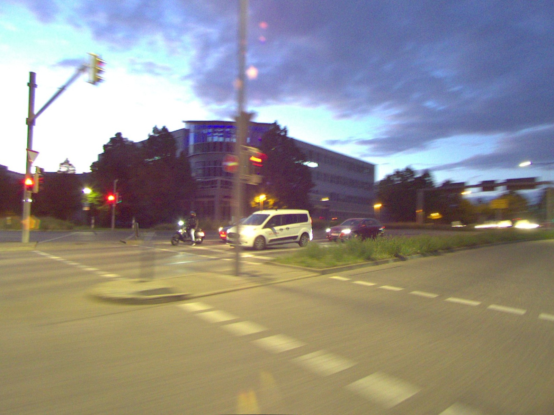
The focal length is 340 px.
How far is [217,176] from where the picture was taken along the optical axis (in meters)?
52.7

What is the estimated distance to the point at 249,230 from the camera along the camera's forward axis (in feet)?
49.9

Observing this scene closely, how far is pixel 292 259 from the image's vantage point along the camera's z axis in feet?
33.9

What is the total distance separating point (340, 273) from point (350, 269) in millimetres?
663

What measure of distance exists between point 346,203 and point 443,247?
50711 mm

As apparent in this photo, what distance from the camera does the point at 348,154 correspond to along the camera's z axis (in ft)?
254

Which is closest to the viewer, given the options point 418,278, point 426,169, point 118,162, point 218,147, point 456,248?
point 418,278

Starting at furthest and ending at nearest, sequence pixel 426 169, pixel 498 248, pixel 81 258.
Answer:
pixel 426 169 → pixel 498 248 → pixel 81 258

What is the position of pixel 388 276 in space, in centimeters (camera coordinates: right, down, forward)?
(291, 174, 913)

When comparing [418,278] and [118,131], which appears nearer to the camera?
[418,278]

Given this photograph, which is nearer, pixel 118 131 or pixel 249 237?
pixel 249 237

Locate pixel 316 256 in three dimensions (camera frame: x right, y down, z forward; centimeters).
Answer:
(123, 149, 1078)

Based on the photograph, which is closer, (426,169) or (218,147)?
(218,147)

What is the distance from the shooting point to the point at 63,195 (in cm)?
5399

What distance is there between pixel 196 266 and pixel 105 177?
117 ft

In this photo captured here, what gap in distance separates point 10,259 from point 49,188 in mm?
50140

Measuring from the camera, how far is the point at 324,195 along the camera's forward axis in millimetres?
61121

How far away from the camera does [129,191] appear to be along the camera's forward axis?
3984 centimetres

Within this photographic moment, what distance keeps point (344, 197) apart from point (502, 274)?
220ft

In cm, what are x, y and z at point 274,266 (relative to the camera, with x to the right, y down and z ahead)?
(-8, 166, 990)

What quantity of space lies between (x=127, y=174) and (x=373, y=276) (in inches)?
1532

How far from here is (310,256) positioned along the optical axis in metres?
10.8

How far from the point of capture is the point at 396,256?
12.5 metres
